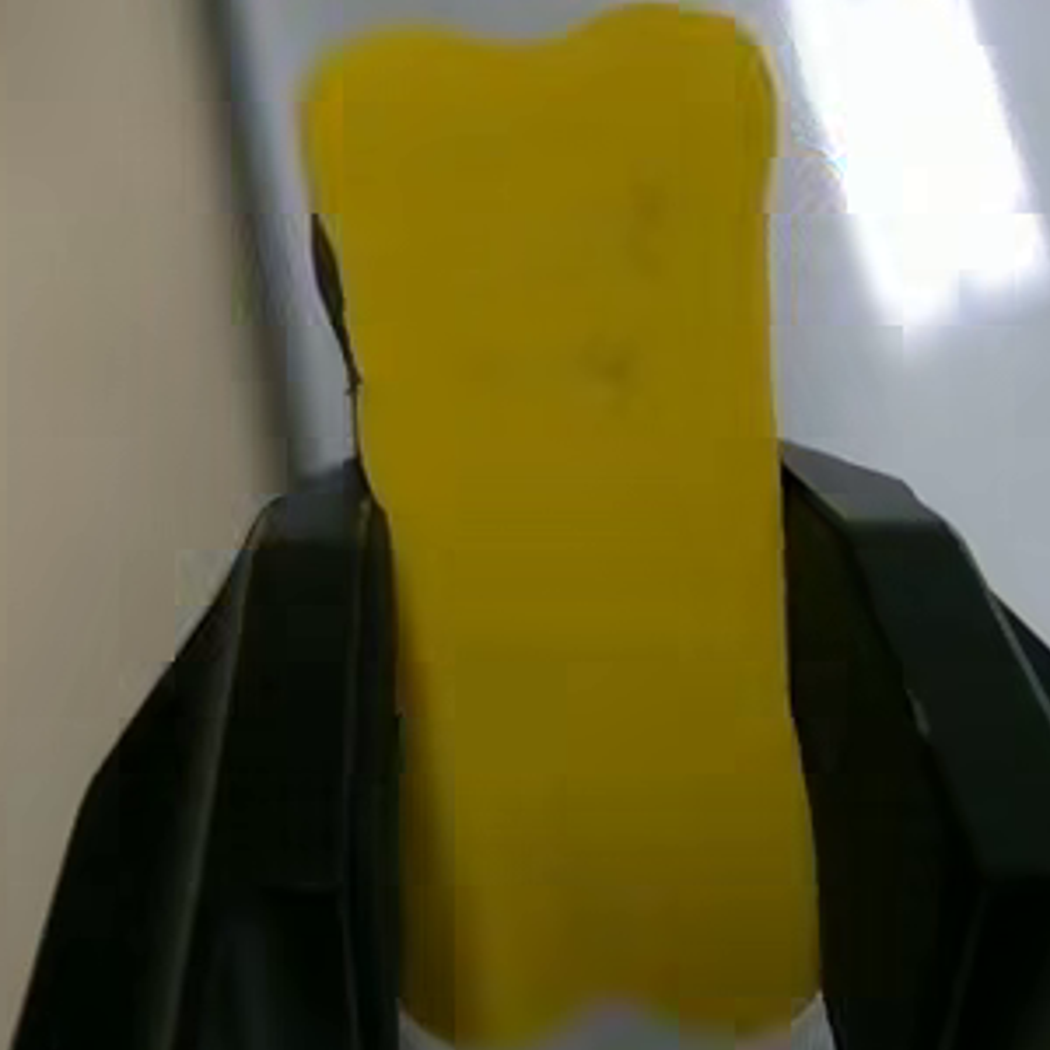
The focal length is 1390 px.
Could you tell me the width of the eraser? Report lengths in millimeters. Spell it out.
Twenty-four millimetres.
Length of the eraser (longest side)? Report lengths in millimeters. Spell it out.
Sixty-one millimetres.
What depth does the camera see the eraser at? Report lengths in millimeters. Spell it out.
Eighty-four millimetres.
